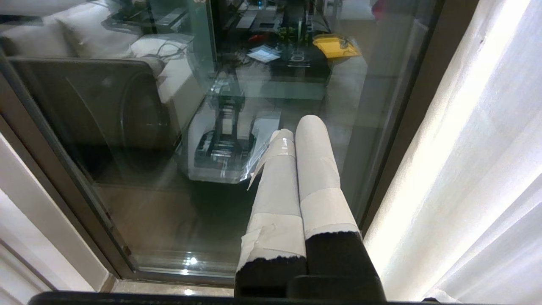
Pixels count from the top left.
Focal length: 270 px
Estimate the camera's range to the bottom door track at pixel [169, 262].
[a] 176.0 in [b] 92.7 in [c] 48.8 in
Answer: [c]
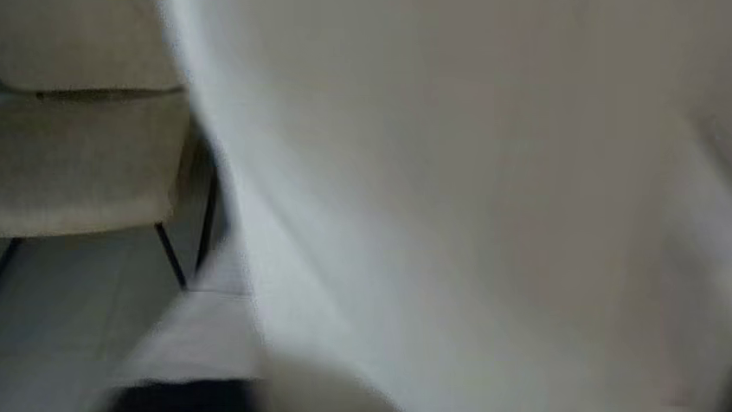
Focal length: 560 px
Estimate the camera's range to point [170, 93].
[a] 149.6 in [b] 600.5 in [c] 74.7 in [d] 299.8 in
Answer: [c]
